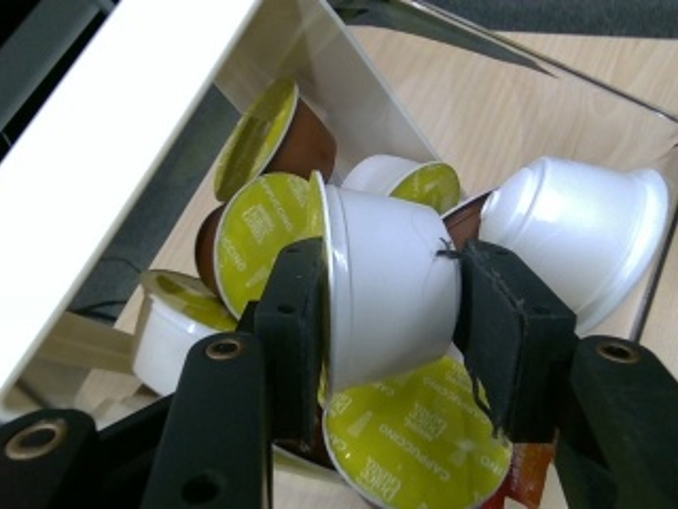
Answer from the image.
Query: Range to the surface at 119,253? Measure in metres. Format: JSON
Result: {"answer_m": 1.506}
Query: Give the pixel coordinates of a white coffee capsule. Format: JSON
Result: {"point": [386, 291]}
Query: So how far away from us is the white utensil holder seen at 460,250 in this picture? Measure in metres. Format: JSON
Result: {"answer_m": null}
